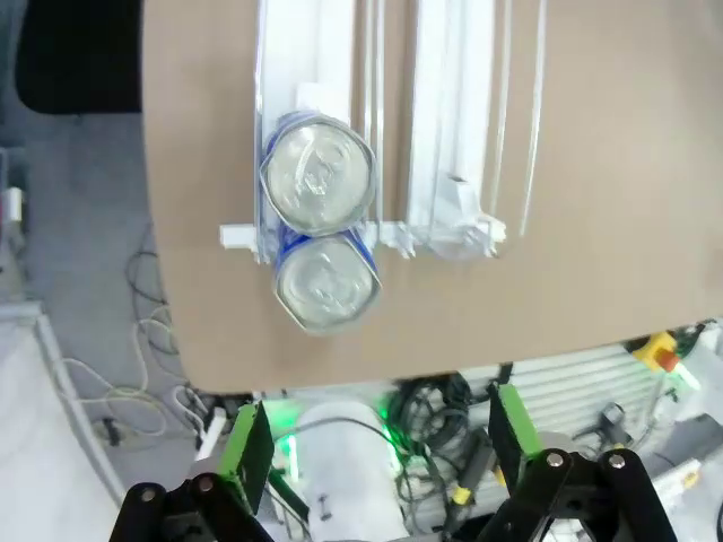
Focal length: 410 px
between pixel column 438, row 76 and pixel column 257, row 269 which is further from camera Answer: pixel column 257, row 269
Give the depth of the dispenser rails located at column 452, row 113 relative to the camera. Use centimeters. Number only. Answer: 30.7
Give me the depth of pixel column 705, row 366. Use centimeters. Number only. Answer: 67.6
